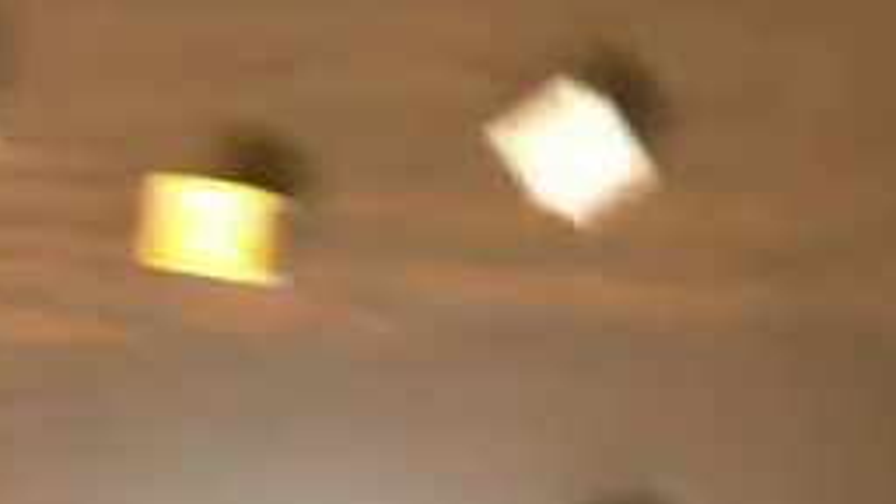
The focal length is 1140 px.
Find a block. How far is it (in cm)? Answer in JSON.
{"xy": [568, 145], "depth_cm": 34.8}
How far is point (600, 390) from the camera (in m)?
0.38
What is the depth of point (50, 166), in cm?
40.4
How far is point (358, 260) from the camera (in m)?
0.39
